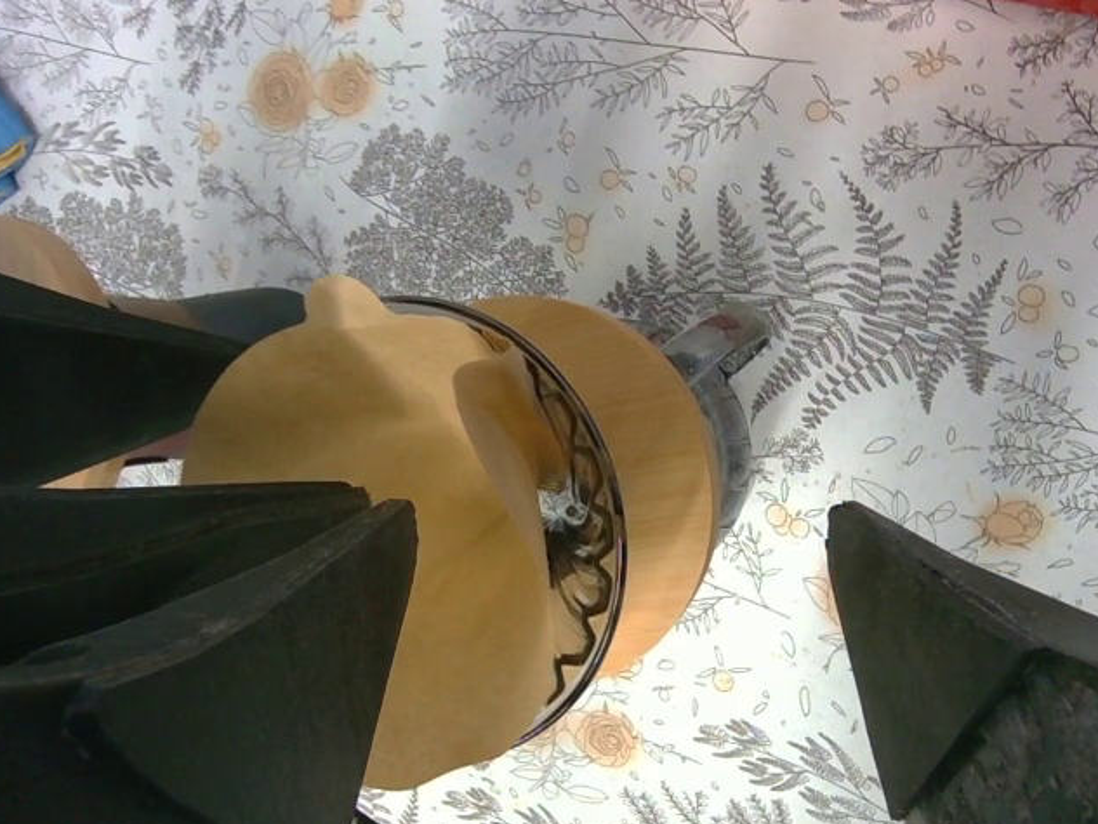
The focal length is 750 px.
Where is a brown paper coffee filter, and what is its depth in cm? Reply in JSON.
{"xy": [374, 400], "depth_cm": 15.5}
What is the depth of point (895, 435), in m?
0.290
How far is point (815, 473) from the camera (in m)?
0.302
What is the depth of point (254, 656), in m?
0.086
